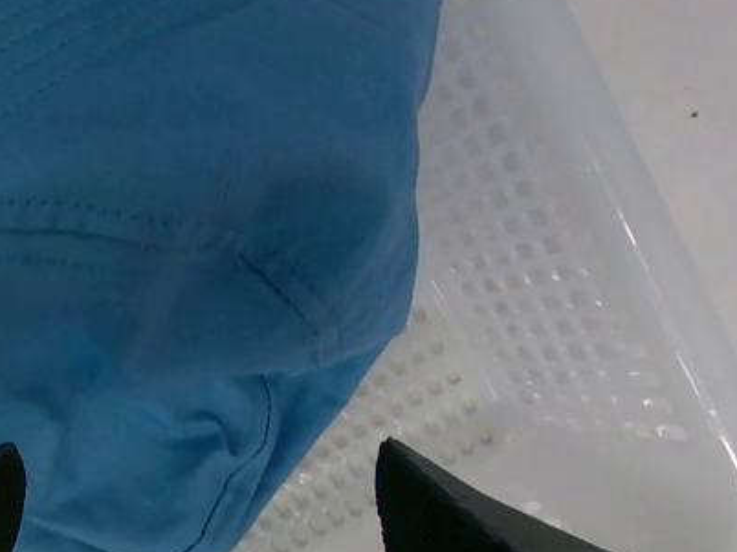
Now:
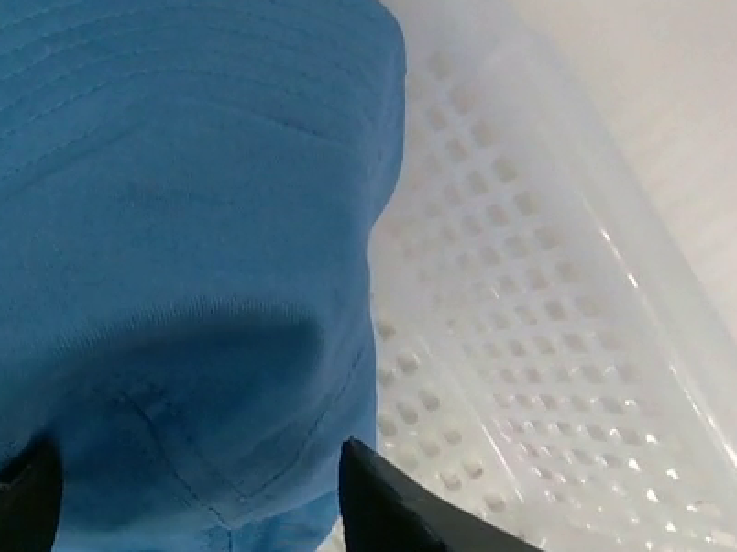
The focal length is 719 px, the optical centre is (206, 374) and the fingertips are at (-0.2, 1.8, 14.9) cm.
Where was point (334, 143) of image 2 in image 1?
[396, 34]
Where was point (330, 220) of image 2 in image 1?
[394, 96]
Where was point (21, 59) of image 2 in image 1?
out of view
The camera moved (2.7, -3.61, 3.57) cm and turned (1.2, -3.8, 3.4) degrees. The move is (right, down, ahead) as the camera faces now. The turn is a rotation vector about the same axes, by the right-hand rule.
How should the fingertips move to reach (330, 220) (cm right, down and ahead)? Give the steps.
Same point in image 1: (394, 96)
Lens distortion: small
With the camera's turn undone = (394, 96) rotated by (-1.2, 3.8, -3.4) degrees = (427, 96)
Shift in y = 96 - 220 = -124 px
Pixels from centre = 96 - 374 = -278 px
Depth = (focal length · move down - pixels from centre · move ahead) / shift = (719 · (-3.61) - (-278) · 3.57) / (-124) = (-2595.59 - (-992.46)) / (-124) = -1603.13 / (-124) = 12.9 cm
Right of the camera = (x - centre x) · depth / focal length = (330 - 206) · 12.9 / 719 = 2.2 cm
Down from the camera = (y - centre y) · depth / focal length = (220 - 374) · 12.9 / 719 = -2.8 cm
From the fingertips = (right, down, depth) - fingertips = (2.2, -2.8, 12.9) - (-0.2, 1.8, 14.9) = (2.4, -4.6, -2.0) cm
Between the fingers? no
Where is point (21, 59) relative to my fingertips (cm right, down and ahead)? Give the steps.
Same point in image 1: out of view, so can't triangulate
Depth ≈ 15.1 cm
Right of the camera = (x - centre x) · depth / focal length = (21 - 206) · 15.1 / 719 = -3.9 cm
Down from the camera = (y - centre y) · depth / focal length = (59 - 374) · 15.1 / 719 = -6.6 cm
From the fingertips = (right, down, depth) - fingertips = (-3.9, -6.6, 15.1) - (-0.2, 1.8, 14.9) = (-3.7, -8.4, 0.2) cm
Between the fingers? no
